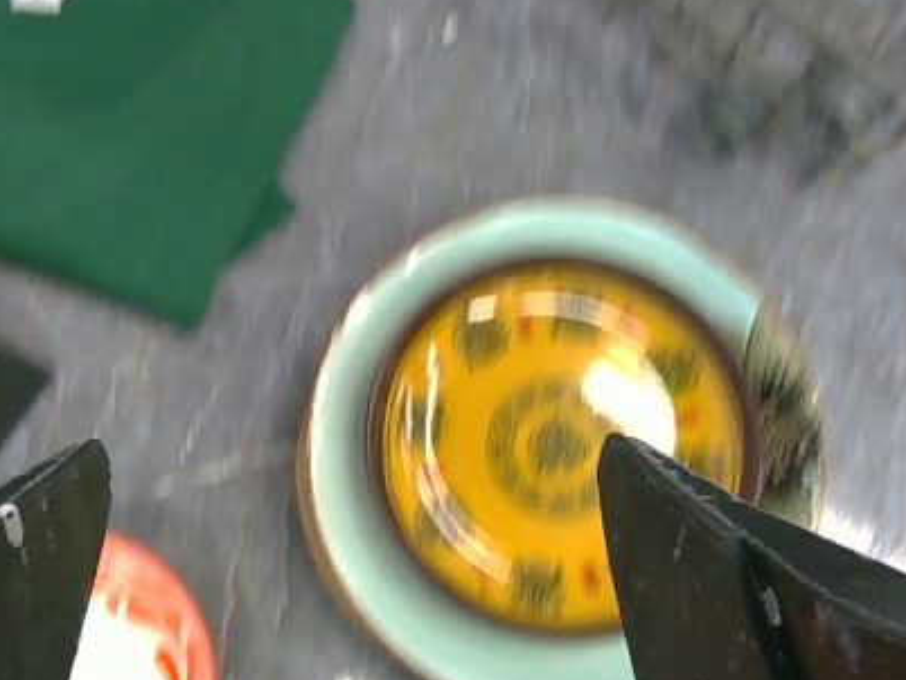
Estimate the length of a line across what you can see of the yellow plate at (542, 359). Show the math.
True span ≈ 14.6 cm
Edge pixels: (418, 562), (690, 313)
Span in pixels = √((690 − 418)² + (562 − 313)²) = 369 px
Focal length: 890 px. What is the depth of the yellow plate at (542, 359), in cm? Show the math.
Distance = focal length × true span / span in pixels = 890 × 14.6 / 369 = 35.2 cm
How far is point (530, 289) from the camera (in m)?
0.359
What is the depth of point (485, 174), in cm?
40.5
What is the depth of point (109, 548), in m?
0.324
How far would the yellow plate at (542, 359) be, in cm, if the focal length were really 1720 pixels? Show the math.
Distance = focal length × true span / span in pixels = 1720 × 14.6 / 369 = 68.1 cm
